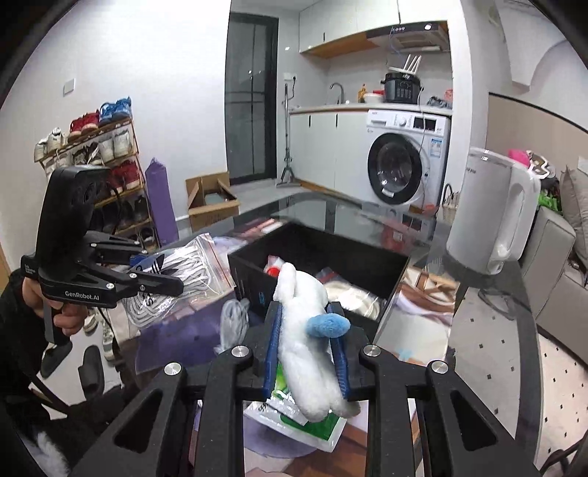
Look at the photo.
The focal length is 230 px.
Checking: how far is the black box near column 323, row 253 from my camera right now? About 31.9 centimetres
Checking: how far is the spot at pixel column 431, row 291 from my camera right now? About 30.2 centimetres
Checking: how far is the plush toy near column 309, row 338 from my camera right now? About 9.9 centimetres
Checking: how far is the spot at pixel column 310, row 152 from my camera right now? About 215.9 centimetres
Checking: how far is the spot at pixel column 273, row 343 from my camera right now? About 8.8 centimetres
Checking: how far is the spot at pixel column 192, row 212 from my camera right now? About 120.4 centimetres
